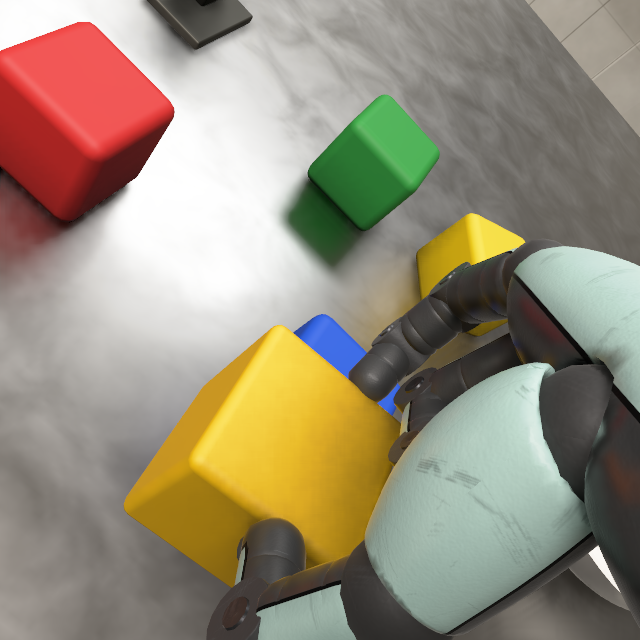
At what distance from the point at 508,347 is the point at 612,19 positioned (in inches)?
137.82

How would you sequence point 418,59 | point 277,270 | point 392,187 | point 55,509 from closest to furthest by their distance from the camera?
point 55,509 → point 277,270 → point 392,187 → point 418,59

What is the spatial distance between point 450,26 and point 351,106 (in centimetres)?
29.5

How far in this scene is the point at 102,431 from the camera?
29.2 centimetres

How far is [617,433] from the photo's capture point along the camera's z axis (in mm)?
66

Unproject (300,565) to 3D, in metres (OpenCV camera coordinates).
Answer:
(-0.004, 0.047, 0.117)

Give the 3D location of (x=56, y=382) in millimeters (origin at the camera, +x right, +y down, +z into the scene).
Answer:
(-125, 30, 289)

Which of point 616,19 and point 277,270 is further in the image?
point 616,19

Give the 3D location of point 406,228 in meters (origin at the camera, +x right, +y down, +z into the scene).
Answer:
(0.072, -0.076, 0.509)

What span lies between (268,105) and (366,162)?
10.2 centimetres

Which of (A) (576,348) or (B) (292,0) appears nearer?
(A) (576,348)

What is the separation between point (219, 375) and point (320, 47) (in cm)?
46.5

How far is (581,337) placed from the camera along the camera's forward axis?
8.2cm

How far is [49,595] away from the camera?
0.251m

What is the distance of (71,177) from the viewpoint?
29.4cm

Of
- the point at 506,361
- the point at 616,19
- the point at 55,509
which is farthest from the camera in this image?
the point at 616,19

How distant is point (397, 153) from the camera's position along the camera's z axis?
424 millimetres

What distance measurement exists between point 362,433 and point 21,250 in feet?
0.765

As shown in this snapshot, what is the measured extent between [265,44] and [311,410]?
0.439 meters

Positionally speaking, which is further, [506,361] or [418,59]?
[418,59]

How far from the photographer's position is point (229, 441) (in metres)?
0.127

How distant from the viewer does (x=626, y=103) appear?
3177 millimetres

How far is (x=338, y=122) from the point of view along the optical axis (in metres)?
0.517
